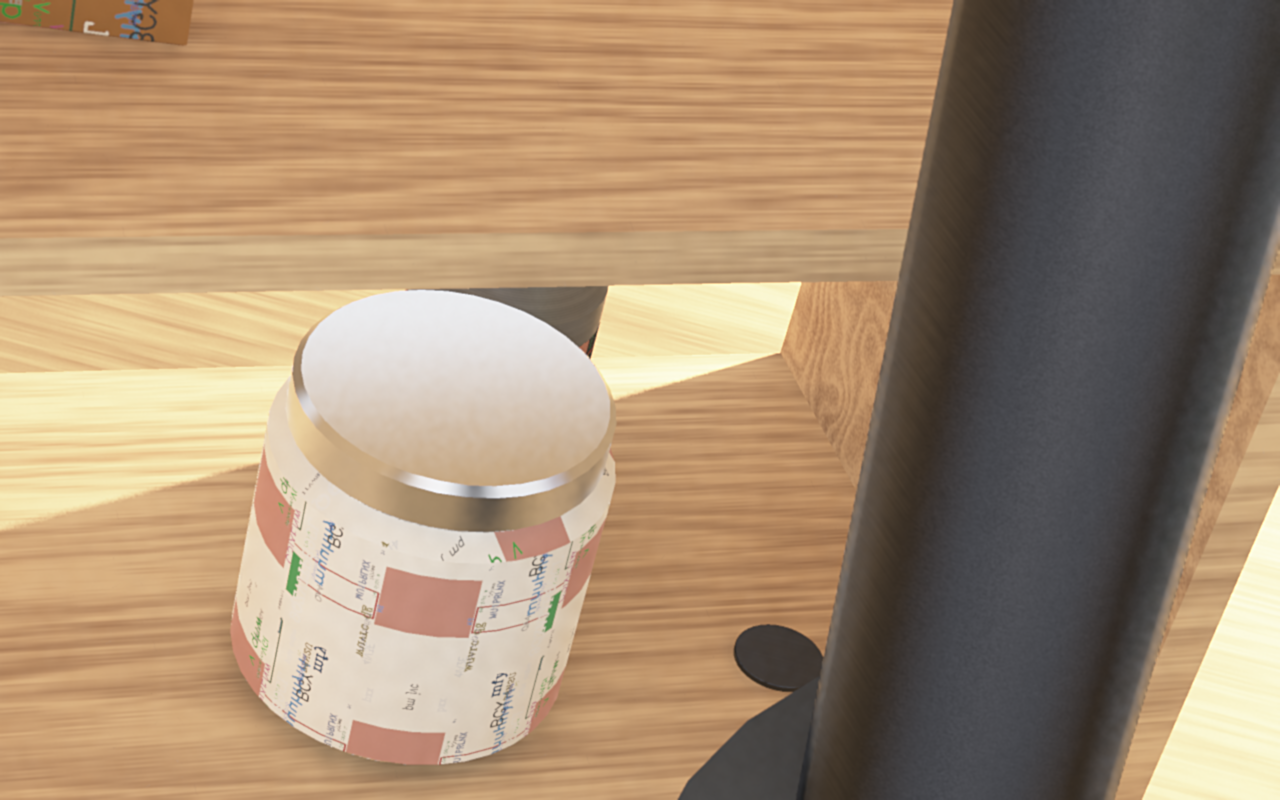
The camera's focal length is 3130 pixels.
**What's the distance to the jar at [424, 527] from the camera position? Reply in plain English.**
The depth at the jar at [424, 527] is 760 mm.

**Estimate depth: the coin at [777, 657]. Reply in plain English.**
The depth of the coin at [777, 657] is 872 mm.

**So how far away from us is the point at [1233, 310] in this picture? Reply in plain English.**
The point at [1233, 310] is at a depth of 510 mm.

